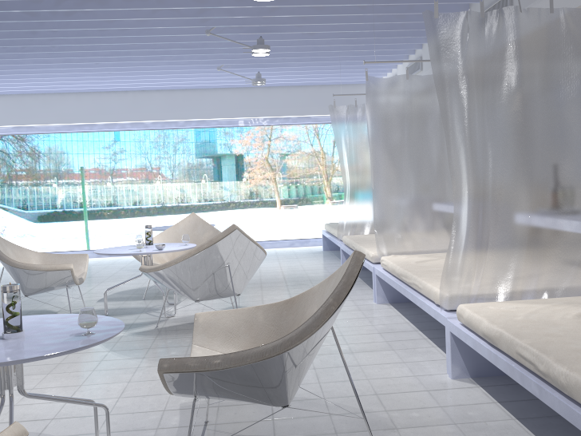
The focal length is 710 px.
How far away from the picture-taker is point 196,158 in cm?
1241

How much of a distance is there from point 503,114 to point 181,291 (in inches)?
102

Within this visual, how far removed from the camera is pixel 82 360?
439cm

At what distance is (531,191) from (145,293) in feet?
13.5

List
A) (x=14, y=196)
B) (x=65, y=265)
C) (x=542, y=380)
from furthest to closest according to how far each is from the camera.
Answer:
1. (x=14, y=196)
2. (x=65, y=265)
3. (x=542, y=380)

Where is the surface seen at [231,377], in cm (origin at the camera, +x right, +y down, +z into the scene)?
(-20, 53, 239)

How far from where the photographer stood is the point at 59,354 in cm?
229

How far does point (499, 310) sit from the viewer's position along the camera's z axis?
3234 mm

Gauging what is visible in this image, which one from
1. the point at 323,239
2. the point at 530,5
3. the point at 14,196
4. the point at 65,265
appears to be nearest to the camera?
the point at 530,5

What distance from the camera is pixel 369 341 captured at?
448 centimetres

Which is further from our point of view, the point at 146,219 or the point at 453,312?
the point at 146,219

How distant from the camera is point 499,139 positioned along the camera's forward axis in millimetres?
3573

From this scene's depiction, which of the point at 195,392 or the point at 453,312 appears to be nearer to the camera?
the point at 195,392

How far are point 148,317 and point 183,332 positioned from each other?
2.46 feet

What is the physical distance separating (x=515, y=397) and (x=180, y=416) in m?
1.53

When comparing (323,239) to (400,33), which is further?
(323,239)

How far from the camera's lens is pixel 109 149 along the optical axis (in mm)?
12328

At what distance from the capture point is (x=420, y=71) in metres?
8.01

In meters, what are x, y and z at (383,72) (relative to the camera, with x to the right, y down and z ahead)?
(1.28, -2.00, 9.65)

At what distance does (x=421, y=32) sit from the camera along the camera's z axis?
7.20m

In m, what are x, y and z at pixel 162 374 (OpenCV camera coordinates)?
(-0.42, 0.52, 2.38)

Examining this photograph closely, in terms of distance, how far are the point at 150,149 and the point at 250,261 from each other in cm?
769

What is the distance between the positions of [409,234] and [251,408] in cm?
287
